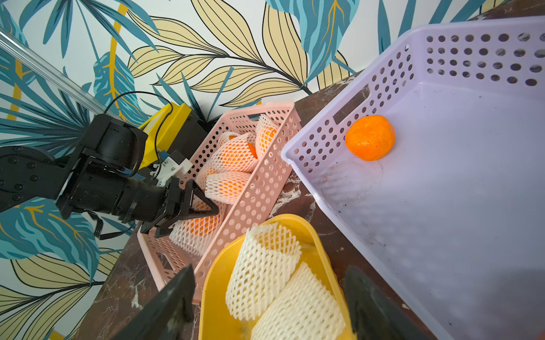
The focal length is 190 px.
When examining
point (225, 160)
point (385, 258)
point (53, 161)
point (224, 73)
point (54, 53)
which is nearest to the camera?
point (385, 258)

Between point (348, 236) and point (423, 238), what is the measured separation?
101 mm

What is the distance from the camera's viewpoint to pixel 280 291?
222 millimetres

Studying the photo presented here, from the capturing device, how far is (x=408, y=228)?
212 millimetres

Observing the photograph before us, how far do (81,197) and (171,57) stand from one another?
1.347 feet

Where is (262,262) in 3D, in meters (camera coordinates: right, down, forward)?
(-0.005, 0.098, 0.212)

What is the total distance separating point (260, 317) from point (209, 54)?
528mm

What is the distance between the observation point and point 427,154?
0.243m

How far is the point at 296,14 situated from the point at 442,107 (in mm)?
315

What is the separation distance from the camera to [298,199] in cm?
32.2

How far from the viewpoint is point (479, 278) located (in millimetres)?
164

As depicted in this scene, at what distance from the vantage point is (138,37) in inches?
19.31

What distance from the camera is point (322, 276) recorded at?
0.229 m

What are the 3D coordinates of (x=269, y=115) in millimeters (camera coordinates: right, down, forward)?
(5, -105, 411)

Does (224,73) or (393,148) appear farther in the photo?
(224,73)

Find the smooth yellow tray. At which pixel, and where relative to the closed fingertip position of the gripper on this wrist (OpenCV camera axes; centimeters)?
(215, 294), offset (-6.9, 10.7, 15.9)

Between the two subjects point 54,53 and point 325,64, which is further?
point 54,53

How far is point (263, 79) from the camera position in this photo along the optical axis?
1.685ft
